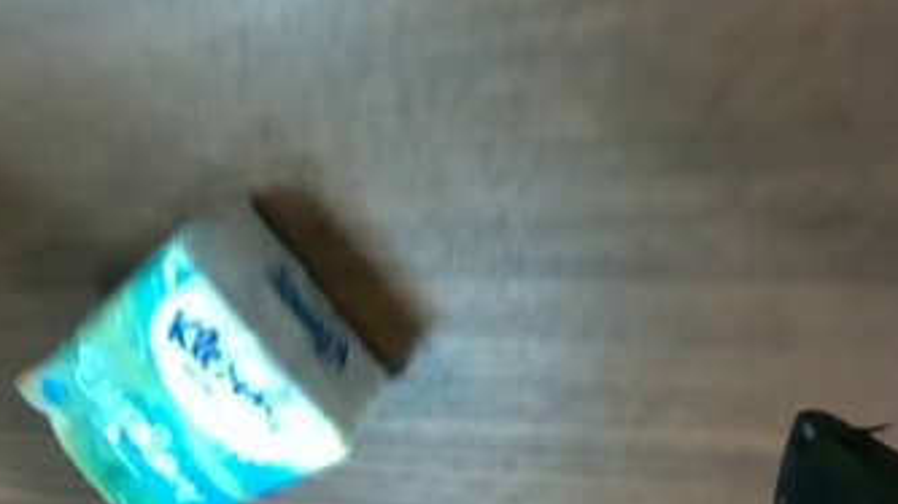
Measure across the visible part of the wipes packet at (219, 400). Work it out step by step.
Actual span ≈ 4.9 cm
Edge pixels: (120, 288), (292, 482)
Apparent span = sqrt((292 - 120)^2 + (482 - 288)^2) = 259 px
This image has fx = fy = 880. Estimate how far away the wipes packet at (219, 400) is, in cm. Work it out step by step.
Depth = focal length * actual span / apparent span = 880 * 4.9 / 259 = 16.6 cm
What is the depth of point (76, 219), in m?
0.208
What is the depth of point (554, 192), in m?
0.147
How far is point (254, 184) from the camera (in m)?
0.178
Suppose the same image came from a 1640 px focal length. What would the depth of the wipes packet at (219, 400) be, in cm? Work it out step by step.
Depth = focal length * actual span / apparent span = 1640 * 4.9 / 259 = 31.0 cm
